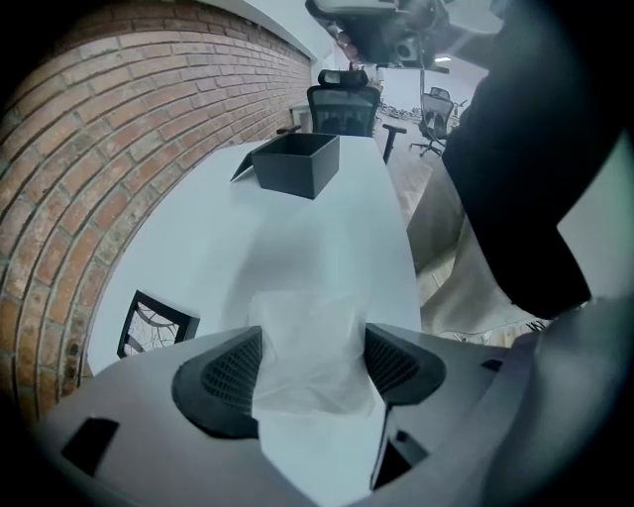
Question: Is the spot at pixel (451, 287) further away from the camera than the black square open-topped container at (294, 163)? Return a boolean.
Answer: true

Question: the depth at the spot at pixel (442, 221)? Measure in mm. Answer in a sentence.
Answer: The spot at pixel (442, 221) lies at roughly 273 mm from the camera.

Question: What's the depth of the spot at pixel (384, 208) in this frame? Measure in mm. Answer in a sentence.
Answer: The estimated depth of the spot at pixel (384, 208) from the camera is 206 mm.

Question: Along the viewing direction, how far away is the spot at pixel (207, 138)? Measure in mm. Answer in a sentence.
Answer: The depth of the spot at pixel (207, 138) is 415 mm.

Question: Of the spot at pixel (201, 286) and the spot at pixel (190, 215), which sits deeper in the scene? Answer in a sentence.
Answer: Of the two, the spot at pixel (201, 286) and the spot at pixel (190, 215), the farther is the spot at pixel (190, 215).

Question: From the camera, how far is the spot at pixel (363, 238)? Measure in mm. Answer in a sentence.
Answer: From the lens, the spot at pixel (363, 238) is about 179 mm away.

